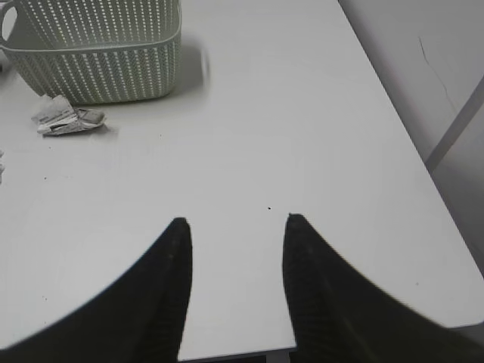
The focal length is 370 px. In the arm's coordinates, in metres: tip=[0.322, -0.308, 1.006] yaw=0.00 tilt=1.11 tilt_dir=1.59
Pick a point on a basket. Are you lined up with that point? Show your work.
Basket: at (85, 51)
Spot straight below the gripper: below the picture
Gap right in the picture ≈ -0.163 m
Gap up in the picture ≈ 0.296 m
Picture right, in the arm's axes = (cos(yaw), sin(yaw)) = (cos(0.00), sin(0.00)) = (1.000, 0.000)
Picture up, in the arm's axes = (-sin(yaw), cos(yaw)) = (0.000, 1.000)
Move = gap right × picture right + gap up × picture up = -0.163 × (1.000, 0.000) + 0.296 × (0.000, 1.000) = (-0.163, 0.296) m
New position = tip + move = (0.322, -0.308) + (-0.163, 0.296) = (0.159, -0.012) m
Distance to move = √((-0.163)² + 0.296²) = 0.338 m
Lined up (within 0.02 m)? 0.338 ≥ 0.02, so no
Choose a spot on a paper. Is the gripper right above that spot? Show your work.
Paper: at (56, 119)
Spot straight below the gripper: below the picture
Gap right in the picture ≈ -0.215 m
Gap up in the picture ≈ 0.269 m
Picture right, in the arm's axes = (cos(yaw), sin(yaw)) = (cos(0.00), sin(0.00)) = (1.000, 0.000)
Picture up, in the arm's axes = (-sin(yaw), cos(yaw)) = (0.000, 1.000)
Move = gap right × picture right + gap up × picture up = -0.215 × (1.000, 0.000) + 0.269 × (0.000, 1.000) = (-0.215, 0.269) m
New position = tip + move = (0.322, -0.308) + (-0.215, 0.269) = (0.107, -0.039) m
Distance to move = √((-0.215)² + 0.269²) = 0.344 m
Lined up (within 0.02 m)? 0.344 ≥ 0.02, so no
